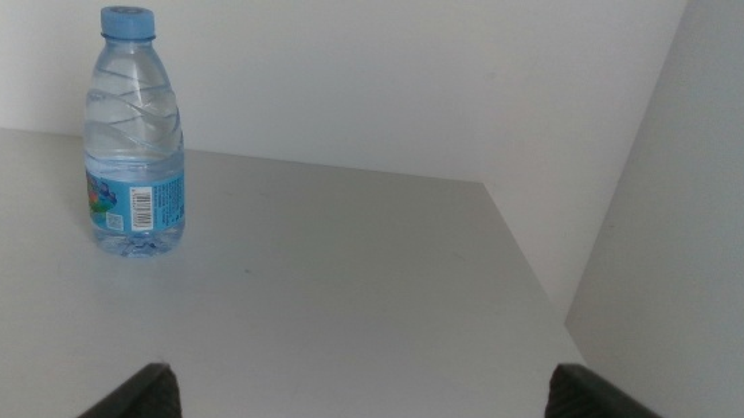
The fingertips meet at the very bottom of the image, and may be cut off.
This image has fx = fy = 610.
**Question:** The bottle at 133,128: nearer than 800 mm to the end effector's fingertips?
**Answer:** Yep

